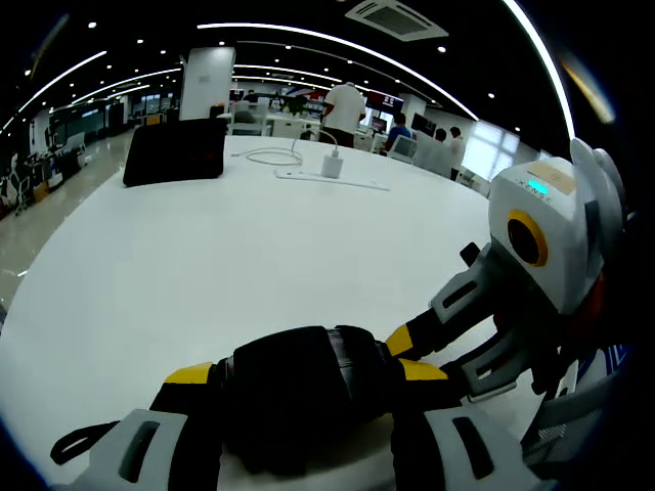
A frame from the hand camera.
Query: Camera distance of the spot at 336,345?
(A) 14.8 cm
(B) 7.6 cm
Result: B
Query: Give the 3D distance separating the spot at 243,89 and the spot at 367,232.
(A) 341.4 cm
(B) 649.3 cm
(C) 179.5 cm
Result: B
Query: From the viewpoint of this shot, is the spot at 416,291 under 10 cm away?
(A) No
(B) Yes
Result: A
